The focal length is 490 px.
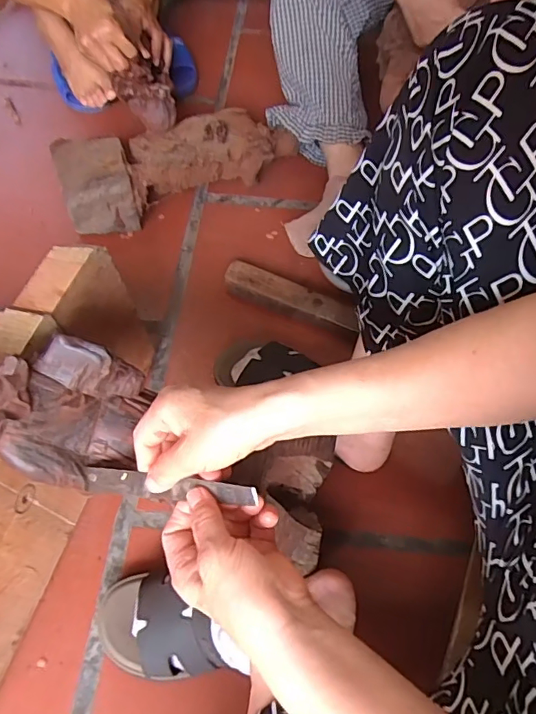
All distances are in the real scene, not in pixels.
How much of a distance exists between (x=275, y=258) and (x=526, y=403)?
1.661ft

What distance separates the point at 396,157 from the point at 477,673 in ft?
1.22

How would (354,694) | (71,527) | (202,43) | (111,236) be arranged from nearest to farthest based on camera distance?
(354,694), (71,527), (111,236), (202,43)

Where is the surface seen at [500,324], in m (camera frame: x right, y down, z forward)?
(0.143, -0.021, 0.302)

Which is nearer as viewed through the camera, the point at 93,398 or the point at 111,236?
the point at 93,398

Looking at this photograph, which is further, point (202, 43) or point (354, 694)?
point (202, 43)

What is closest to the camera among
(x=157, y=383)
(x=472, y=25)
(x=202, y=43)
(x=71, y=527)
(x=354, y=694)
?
(x=354, y=694)

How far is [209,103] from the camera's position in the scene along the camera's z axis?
94.2 cm

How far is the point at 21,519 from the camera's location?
0.46 m

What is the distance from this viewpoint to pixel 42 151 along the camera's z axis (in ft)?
2.76

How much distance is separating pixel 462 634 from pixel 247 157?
654 mm

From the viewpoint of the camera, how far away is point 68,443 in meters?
0.39

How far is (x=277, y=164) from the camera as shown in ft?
2.71

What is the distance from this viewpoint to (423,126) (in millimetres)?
351

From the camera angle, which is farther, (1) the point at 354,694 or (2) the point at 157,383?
(2) the point at 157,383

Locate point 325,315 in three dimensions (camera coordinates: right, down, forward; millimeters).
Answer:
(79, -58, 673)

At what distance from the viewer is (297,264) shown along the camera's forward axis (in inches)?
29.28

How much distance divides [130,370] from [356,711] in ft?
0.90

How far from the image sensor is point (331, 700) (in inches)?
10.68

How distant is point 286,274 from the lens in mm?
742

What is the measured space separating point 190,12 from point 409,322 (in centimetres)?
109.2

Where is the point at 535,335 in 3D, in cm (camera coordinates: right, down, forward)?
(15.9, -1.4, 29.1)

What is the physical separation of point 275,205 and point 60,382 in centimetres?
54.4
